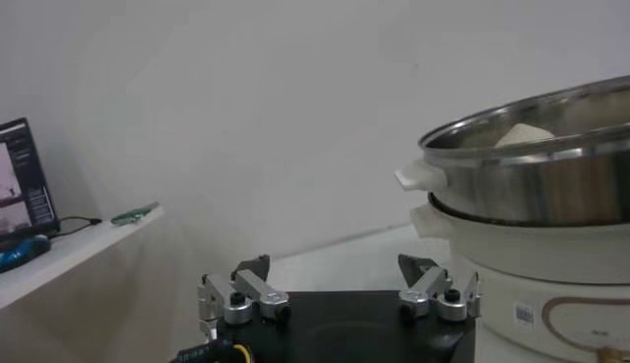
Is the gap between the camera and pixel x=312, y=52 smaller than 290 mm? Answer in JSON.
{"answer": false}

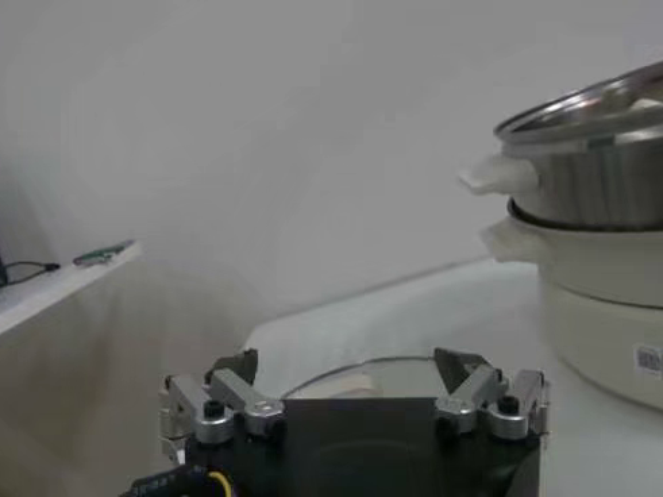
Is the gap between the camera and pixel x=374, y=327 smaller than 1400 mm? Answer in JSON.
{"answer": true}

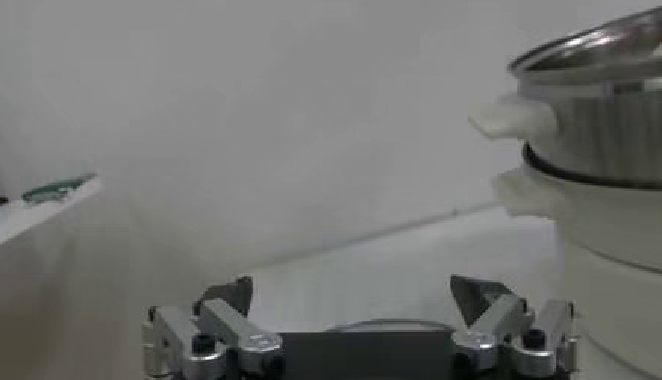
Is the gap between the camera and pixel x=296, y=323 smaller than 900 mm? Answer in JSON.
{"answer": true}

